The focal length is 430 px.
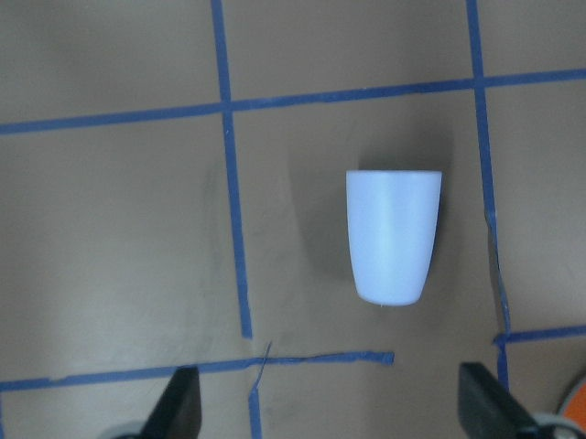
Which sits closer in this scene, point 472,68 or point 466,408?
point 466,408

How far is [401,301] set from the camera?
13.85 inches

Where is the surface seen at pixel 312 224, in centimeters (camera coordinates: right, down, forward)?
(1.7, 0.5, 40.4)

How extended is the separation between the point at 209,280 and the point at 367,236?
0.158 m

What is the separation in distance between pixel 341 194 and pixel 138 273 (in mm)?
206

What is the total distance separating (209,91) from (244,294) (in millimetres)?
194

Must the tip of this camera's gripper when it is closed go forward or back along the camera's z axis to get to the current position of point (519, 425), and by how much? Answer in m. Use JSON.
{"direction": "back", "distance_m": 0.051}

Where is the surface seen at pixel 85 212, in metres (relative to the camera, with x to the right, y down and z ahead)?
(-0.197, -0.007, 0.401)

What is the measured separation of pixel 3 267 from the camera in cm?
40.1

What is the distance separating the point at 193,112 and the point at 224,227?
4.36 inches

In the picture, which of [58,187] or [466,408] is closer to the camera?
[466,408]

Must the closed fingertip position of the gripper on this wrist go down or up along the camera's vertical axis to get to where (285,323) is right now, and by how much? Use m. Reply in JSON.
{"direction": "down", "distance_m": 0.042}

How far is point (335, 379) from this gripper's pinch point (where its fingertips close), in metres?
0.269

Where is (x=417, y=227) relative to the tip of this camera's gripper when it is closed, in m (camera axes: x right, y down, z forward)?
(0.086, -0.051, 0.179)

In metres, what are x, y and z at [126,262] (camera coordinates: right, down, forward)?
(-0.159, 0.041, 0.403)

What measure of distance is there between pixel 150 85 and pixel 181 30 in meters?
0.058

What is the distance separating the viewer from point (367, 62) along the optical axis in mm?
397

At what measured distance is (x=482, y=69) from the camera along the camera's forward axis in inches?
15.65

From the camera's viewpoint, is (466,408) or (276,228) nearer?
(466,408)

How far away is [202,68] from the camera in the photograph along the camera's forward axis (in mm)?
397

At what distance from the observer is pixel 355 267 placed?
0.364 metres

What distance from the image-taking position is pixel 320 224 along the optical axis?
40.4 cm

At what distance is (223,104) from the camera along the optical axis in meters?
0.398

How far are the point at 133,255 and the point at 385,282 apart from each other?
0.769ft

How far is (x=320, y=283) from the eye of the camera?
40.7cm
